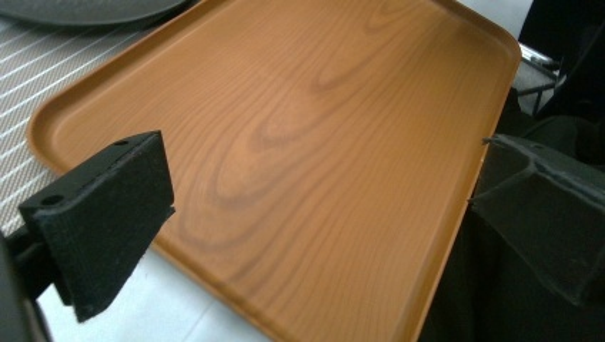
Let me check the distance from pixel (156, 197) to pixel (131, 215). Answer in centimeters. That's roughly 1.0 cm.
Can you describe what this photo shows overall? A brown tray with a wood-grain pattern and rounded corners fills most of the view, and nothing is sitting on it. Two black gripper fingers reach in from the left and right sides. Part of a dark, round-edged object rests on a striped surface at the top left.
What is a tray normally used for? Carrying food, drinks or dishes
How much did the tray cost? The photo doesn't show its price, so I can't tell.
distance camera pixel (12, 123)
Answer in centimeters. It's roughly 19.5 cm from the lens.
